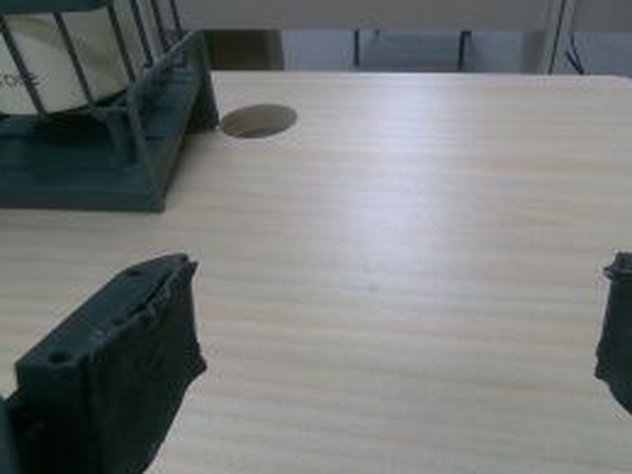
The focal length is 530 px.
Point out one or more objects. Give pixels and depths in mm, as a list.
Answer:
- basket [18, 173]: 280 mm

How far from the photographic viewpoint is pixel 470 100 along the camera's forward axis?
34.7 centimetres

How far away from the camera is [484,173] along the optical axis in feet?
0.897

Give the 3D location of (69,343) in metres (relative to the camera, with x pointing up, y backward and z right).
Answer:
(-0.013, -0.067, -0.030)

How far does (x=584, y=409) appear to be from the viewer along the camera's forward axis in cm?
16.0

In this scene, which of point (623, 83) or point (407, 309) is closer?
point (407, 309)

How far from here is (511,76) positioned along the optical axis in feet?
1.229

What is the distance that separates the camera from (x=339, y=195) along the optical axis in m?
0.268

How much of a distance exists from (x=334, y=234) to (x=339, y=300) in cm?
4.3

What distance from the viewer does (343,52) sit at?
2.319 metres

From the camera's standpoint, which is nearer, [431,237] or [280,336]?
[280,336]

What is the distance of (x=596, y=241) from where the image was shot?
8.75 inches

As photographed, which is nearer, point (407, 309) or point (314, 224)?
point (407, 309)

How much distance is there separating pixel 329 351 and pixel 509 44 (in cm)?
236.4

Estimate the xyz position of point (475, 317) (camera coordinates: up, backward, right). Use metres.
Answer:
(-0.030, -0.195, 0.060)

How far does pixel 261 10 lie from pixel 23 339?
1.516m

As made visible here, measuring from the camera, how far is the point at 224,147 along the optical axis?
321mm

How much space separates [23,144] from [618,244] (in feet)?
0.984
